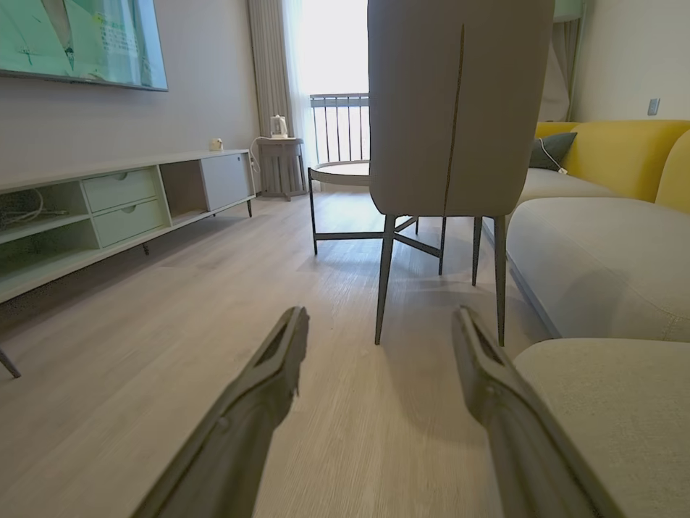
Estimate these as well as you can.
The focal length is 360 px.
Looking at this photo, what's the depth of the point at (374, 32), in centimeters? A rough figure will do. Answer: 78 cm
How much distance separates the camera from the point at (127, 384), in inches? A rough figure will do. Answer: 41 in
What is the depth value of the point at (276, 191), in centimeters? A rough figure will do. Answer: 377 cm
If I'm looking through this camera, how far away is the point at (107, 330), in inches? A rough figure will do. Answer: 53 in
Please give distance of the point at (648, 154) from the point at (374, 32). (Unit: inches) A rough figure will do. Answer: 61 in
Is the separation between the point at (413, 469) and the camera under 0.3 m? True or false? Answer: False
